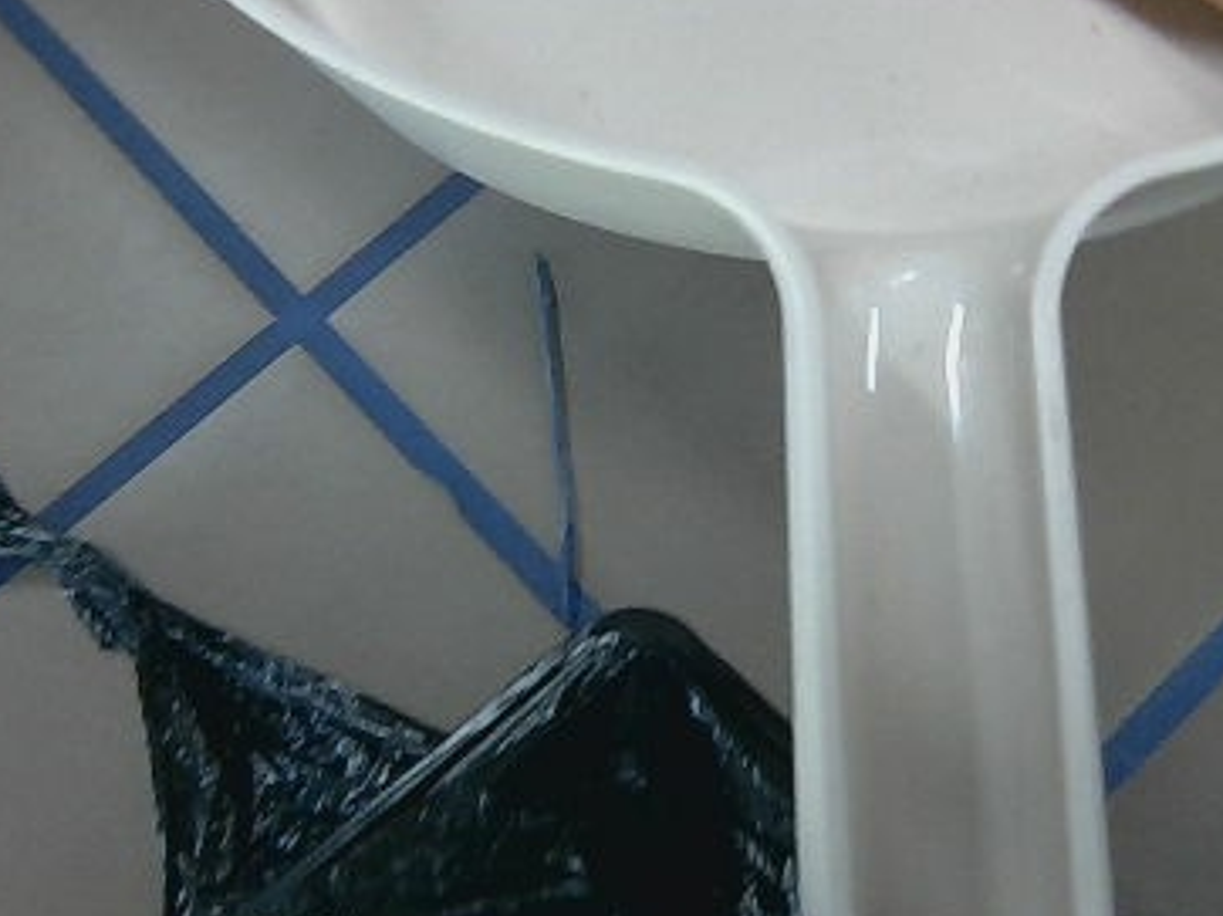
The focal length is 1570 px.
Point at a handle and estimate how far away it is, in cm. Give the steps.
Position in the image: (951, 792)
Edges: (798, 771), (1094, 751)
Size in the image = sqrt((1094 - 798)^2 + (771 - 751)^2) = 297 px
Actual size: about 2.7 cm
Depth = focal length * actual size / size in the image = 1570 * 2.7 / 297 = 14.3 cm
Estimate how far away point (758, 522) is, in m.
0.400
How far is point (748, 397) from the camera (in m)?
0.412
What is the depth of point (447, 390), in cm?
42.0
